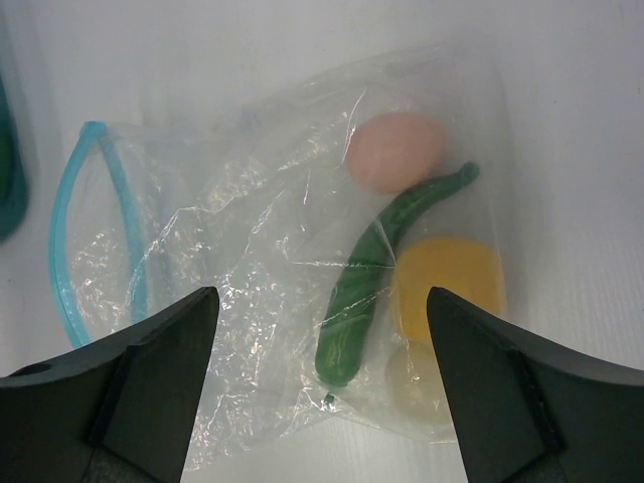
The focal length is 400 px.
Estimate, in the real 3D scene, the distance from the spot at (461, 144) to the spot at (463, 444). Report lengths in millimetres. roughly 184 millimetres
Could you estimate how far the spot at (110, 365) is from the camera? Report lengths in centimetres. It's roughly 7.8 centimetres from the lens.
